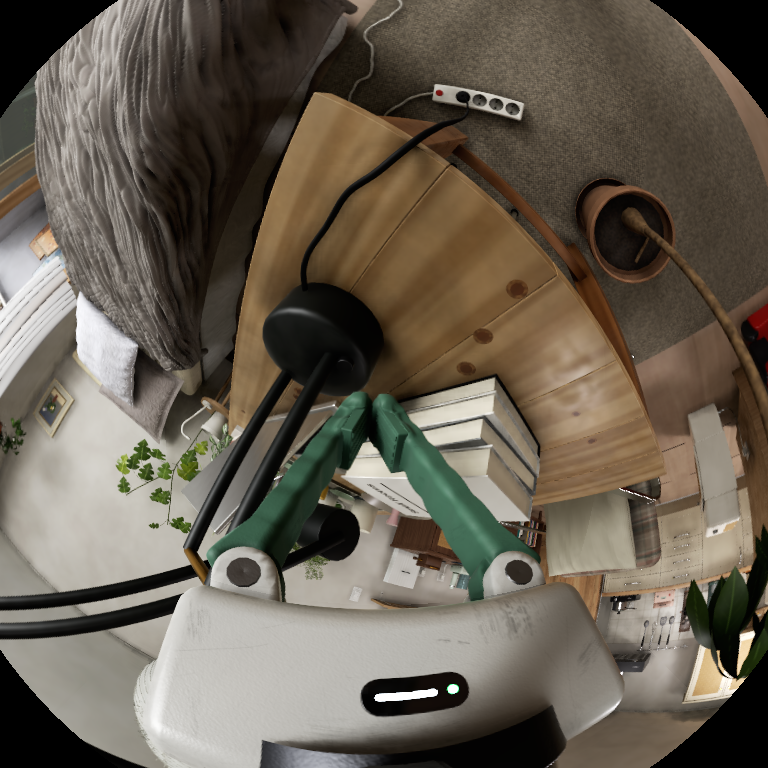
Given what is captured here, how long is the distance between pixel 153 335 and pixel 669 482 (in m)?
3.488

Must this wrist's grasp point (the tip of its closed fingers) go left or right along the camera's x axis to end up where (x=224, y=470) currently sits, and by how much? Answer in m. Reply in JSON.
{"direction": "left", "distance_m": 0.121}

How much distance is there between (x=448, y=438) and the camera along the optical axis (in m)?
0.240

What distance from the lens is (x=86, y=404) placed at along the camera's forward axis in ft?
3.831

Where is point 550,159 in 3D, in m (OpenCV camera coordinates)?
(0.466, -0.628, 0.510)

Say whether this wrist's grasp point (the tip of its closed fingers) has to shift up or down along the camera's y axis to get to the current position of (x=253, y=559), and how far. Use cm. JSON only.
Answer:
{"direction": "down", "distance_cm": 2.7}

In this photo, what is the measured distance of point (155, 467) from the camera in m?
1.354

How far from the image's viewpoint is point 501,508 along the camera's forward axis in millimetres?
243

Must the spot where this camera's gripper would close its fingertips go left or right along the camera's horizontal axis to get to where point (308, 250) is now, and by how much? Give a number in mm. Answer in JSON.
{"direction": "left", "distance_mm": 48}

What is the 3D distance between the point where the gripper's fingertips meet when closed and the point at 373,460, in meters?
0.142

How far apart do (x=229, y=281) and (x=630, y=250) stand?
60.12 inches

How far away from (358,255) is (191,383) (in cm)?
168.2

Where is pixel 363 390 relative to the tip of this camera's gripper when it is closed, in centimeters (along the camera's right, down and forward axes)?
(-1.6, -1.2, 16.0)

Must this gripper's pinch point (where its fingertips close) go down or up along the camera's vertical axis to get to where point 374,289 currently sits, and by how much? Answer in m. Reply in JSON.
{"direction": "up", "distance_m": 0.095}

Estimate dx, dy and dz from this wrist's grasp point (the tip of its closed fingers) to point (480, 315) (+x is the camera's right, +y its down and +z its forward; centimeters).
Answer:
(8.3, -7.2, 2.7)

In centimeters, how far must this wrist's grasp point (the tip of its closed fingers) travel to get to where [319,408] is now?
22.9

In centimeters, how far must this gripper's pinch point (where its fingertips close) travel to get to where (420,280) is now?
10.5

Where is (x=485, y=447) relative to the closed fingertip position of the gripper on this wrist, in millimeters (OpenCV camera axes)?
(91, 32, 38)

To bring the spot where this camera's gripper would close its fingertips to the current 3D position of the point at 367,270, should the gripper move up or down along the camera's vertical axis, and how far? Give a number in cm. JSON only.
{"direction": "up", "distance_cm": 10.7}

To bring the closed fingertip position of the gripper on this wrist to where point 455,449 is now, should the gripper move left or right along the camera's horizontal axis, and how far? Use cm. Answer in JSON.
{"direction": "right", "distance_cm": 7.0}
